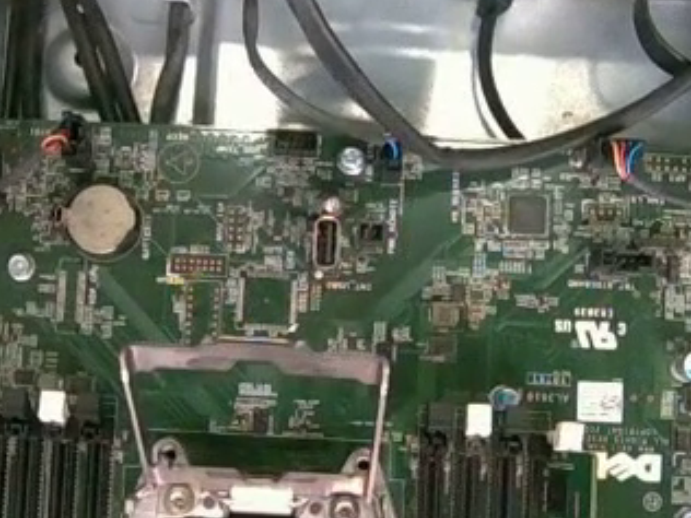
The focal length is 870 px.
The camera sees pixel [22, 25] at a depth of 0.277m.
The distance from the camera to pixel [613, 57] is 0.281m.
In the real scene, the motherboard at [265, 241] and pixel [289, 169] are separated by 0.022m, point to point.
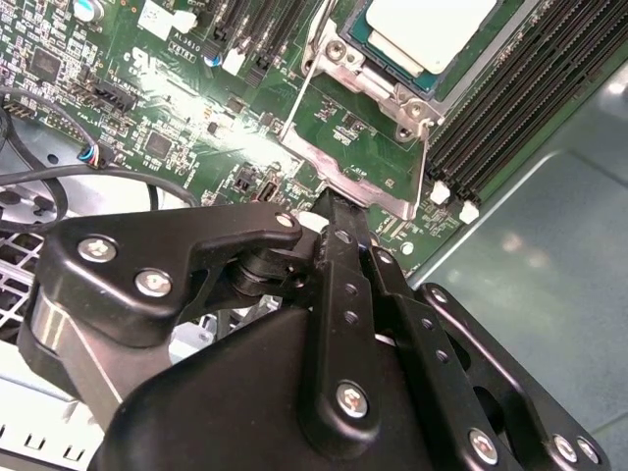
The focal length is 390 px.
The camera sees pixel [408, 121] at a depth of 0.187m.
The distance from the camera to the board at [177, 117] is 0.190m.
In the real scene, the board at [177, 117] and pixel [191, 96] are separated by 0.013m, point to point.
